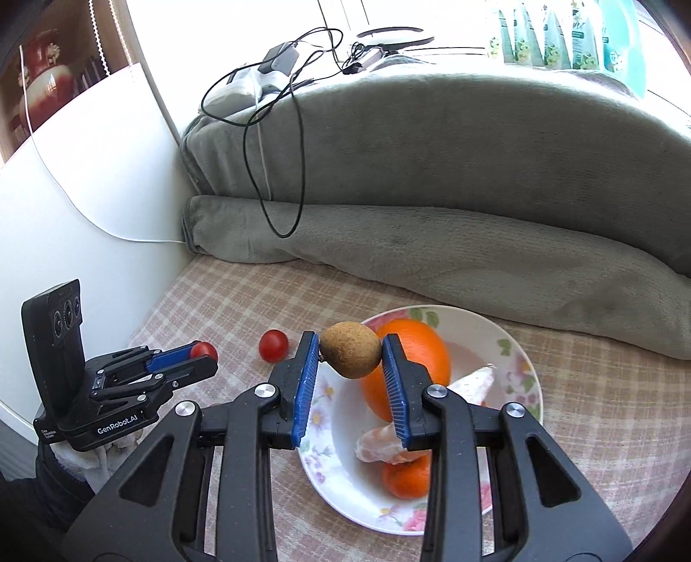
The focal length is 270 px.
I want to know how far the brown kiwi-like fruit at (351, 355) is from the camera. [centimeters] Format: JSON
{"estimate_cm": 11.3}

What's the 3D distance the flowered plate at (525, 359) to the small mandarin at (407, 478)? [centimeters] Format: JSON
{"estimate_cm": 11.9}

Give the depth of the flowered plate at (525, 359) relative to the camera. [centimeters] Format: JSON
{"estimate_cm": 15.8}

